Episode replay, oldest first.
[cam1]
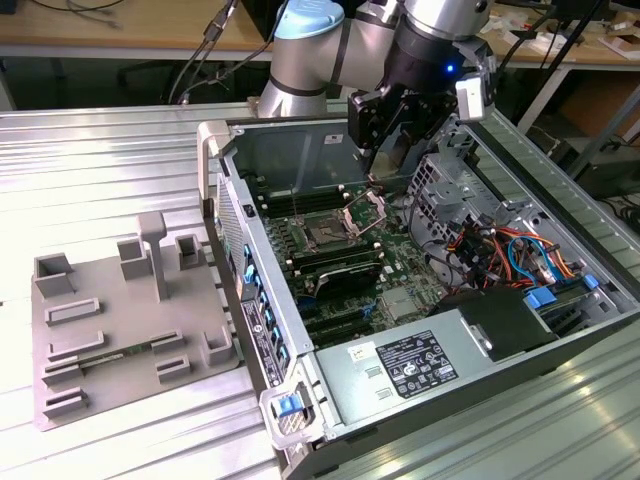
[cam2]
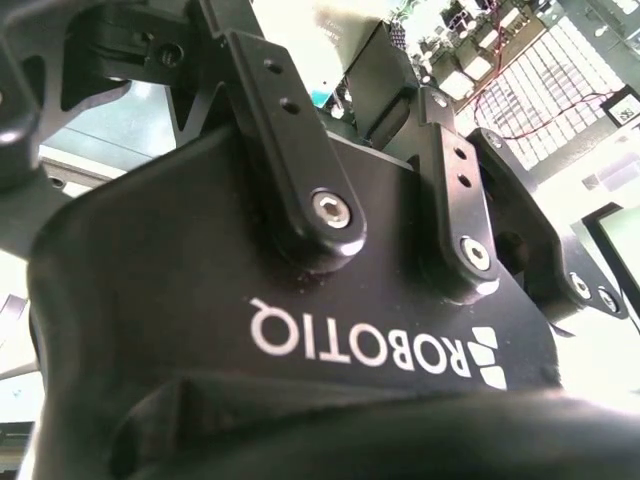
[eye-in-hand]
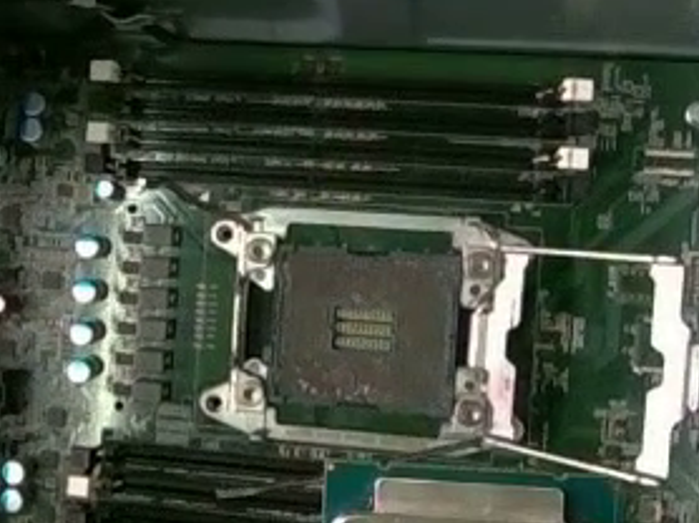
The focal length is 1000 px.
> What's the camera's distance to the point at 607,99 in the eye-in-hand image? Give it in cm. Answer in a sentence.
The point at 607,99 in the eye-in-hand image sits 29.8 cm from the camera.
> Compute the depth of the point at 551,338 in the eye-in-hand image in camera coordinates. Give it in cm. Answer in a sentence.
The camera is separated from the point at 551,338 in the eye-in-hand image by 29.9 cm.
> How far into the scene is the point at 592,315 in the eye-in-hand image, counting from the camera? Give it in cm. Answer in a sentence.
From the lens, the point at 592,315 in the eye-in-hand image is about 29.8 cm away.
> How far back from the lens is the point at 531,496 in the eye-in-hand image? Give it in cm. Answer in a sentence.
The image puts the point at 531,496 in the eye-in-hand image at a depth of 15.7 cm.
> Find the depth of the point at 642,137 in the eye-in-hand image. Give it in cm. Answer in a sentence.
The point at 642,137 in the eye-in-hand image sits 29.7 cm from the camera.
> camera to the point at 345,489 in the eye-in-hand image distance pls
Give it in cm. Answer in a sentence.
The distance from the camera to the point at 345,489 in the eye-in-hand image is 16.6 cm.
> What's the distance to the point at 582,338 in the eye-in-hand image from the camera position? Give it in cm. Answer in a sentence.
The camera is separated from the point at 582,338 in the eye-in-hand image by 29.9 cm.
